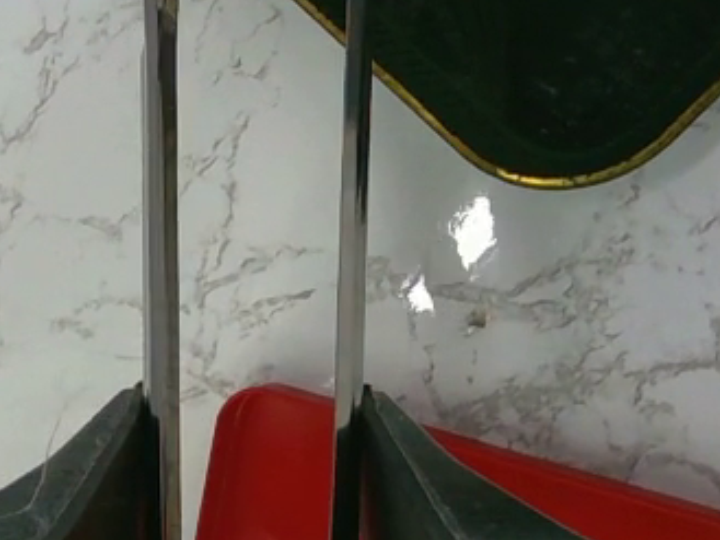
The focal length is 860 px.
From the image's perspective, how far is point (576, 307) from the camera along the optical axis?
21.2 centimetres

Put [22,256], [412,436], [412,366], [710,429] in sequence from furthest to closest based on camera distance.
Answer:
1. [22,256]
2. [412,366]
3. [710,429]
4. [412,436]

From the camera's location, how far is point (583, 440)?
0.211 meters

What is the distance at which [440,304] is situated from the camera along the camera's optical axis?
0.731ft

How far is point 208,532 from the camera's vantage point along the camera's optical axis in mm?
236

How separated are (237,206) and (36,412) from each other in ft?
0.323

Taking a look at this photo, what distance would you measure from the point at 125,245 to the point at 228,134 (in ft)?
0.156

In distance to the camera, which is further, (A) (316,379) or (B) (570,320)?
(A) (316,379)

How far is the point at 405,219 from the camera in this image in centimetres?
22.6

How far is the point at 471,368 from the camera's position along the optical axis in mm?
220

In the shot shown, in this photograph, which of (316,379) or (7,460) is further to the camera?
(7,460)

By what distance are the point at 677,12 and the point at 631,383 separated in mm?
86

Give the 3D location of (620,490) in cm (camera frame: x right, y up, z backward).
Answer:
(5.9, -5.0, -20.1)

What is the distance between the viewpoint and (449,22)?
0.221 metres

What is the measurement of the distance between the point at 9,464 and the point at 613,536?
187mm

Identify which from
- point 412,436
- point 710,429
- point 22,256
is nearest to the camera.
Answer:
point 412,436

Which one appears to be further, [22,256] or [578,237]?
[22,256]

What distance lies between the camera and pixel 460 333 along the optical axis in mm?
221

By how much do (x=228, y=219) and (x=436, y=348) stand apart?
0.230ft

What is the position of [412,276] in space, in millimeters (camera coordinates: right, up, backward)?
(13, -2, -226)

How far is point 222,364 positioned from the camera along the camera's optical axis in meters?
0.244

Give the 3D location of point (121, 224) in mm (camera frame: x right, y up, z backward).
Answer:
(-73, 14, -257)

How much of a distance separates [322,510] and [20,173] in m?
0.146
